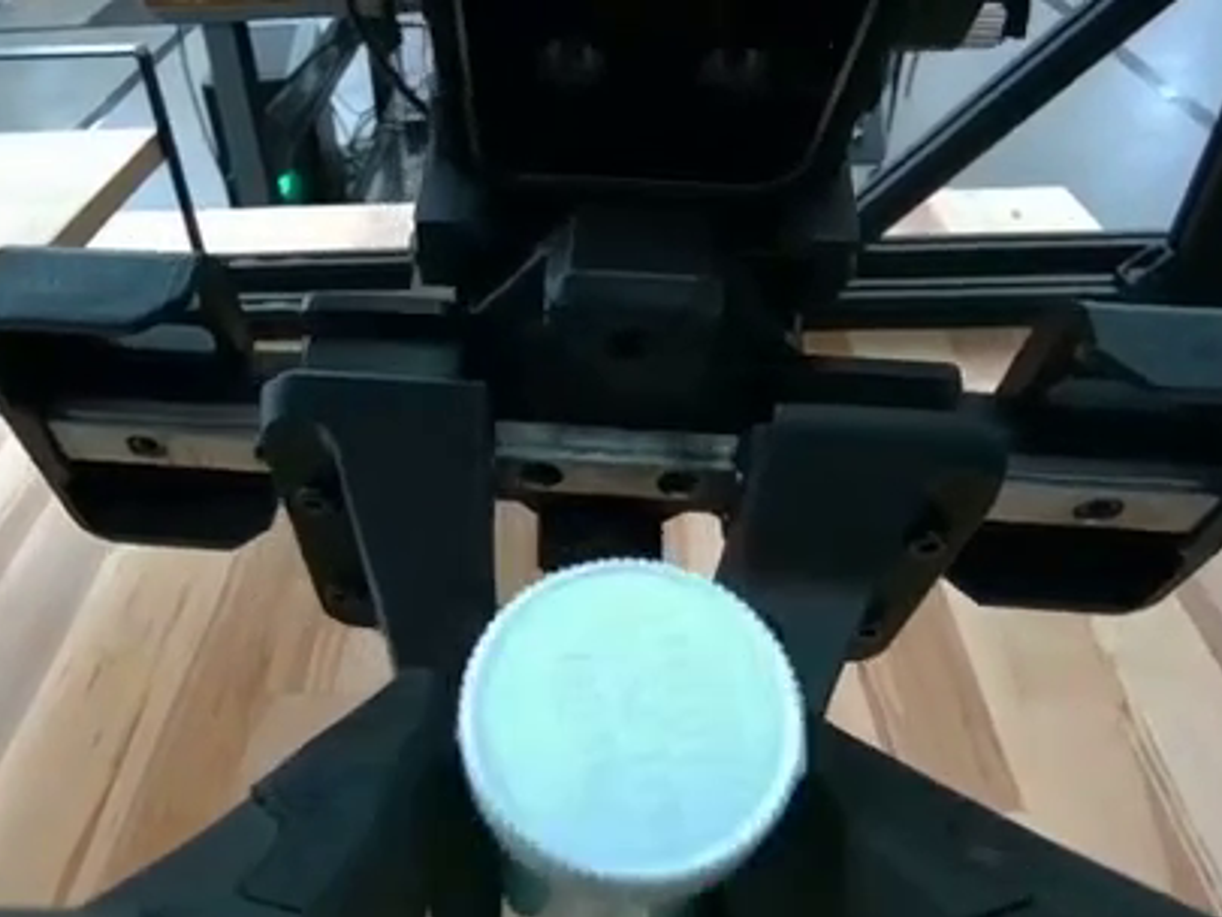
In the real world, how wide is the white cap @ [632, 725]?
The white cap @ [632, 725]: about 0.027 metres.

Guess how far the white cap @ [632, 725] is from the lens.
I'd estimate 0.078 metres.

